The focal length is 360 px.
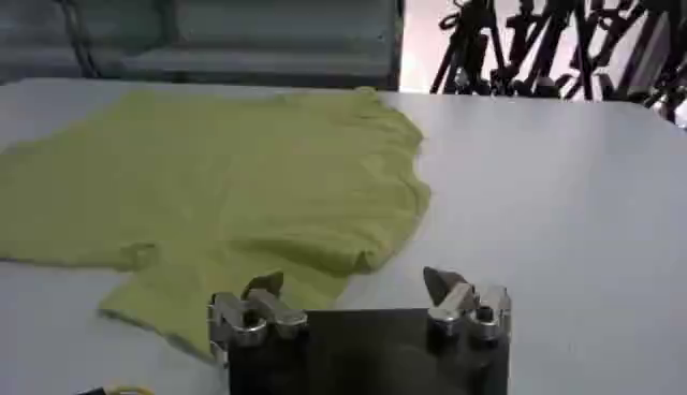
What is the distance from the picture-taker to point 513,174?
1.322ft

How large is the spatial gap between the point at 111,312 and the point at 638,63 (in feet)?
4.923

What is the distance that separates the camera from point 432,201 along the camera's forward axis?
1.177 feet

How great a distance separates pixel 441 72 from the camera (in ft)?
4.396

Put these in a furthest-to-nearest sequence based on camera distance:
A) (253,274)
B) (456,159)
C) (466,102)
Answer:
(466,102) → (456,159) → (253,274)

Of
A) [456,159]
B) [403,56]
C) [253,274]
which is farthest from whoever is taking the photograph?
[403,56]

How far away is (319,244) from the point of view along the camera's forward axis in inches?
11.31

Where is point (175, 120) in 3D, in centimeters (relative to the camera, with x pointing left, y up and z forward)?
(26.4, 12.8, 54.1)

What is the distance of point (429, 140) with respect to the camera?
1.575ft

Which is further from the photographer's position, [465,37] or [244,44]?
[244,44]

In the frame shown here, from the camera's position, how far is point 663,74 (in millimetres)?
1058

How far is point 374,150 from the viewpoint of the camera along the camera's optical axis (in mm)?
449

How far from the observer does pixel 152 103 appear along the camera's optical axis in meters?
0.610

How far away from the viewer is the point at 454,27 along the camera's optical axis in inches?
49.85

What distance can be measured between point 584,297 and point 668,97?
4.161ft

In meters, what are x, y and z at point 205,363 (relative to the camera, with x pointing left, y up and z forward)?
(0.086, -0.096, 0.214)

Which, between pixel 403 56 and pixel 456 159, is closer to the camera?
pixel 456 159

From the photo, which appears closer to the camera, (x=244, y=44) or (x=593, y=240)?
(x=593, y=240)

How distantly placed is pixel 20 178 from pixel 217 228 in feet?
0.865

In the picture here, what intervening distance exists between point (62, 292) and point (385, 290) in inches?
9.41

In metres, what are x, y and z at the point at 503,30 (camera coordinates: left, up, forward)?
(-0.526, 0.585, 1.187)

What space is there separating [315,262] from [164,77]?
4.823 feet

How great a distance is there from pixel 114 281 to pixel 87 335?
48 mm
